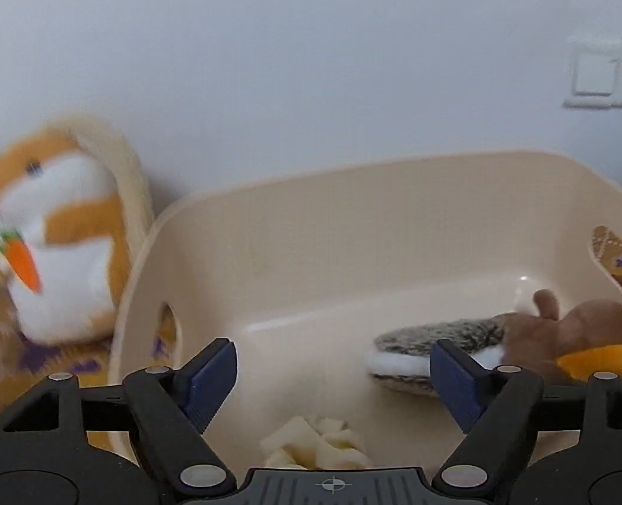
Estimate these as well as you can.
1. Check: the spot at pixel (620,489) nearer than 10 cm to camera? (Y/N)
Y
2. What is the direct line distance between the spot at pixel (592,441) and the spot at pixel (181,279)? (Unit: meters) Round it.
0.27 m
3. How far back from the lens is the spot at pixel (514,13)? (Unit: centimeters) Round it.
41 cm
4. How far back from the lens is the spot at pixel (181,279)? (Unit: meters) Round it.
0.29 m
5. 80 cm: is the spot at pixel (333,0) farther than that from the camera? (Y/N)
N
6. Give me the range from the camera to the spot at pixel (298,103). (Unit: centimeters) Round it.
44 cm
